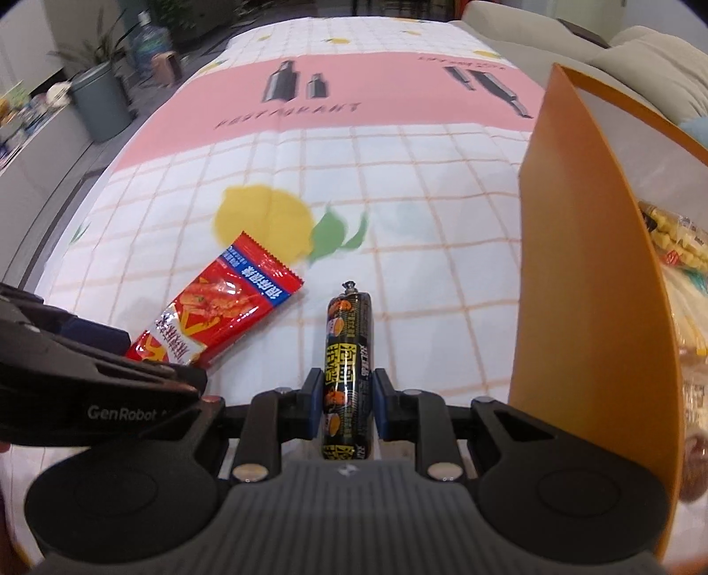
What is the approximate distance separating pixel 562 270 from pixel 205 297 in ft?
0.595

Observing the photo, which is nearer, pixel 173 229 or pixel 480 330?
pixel 480 330

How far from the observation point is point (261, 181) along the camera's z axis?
255 millimetres

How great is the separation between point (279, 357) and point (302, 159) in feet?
0.595

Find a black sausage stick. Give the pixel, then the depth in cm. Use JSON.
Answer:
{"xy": [348, 354], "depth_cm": 13.6}

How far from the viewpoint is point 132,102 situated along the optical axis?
146.3cm

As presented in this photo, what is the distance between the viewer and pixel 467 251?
211 mm

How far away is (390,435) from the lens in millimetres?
92

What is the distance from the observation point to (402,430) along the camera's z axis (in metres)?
0.091

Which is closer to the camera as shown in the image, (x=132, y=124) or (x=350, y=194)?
(x=350, y=194)

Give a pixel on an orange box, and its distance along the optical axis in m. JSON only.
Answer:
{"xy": [575, 265], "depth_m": 0.117}

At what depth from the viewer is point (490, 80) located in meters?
0.394

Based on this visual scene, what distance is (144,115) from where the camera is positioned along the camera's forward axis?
1.293 meters

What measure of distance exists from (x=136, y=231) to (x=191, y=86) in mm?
364

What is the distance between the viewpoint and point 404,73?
38.9 cm

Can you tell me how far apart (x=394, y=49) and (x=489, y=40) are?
1.221 ft

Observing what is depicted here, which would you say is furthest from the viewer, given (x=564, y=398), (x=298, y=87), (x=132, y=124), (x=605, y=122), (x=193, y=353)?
(x=132, y=124)

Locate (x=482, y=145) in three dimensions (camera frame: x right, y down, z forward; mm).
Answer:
(129, -150, 282)

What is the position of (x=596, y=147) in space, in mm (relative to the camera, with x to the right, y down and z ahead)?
(107, -65, 103)

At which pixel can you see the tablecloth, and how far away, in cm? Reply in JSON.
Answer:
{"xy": [398, 176], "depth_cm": 25.4}
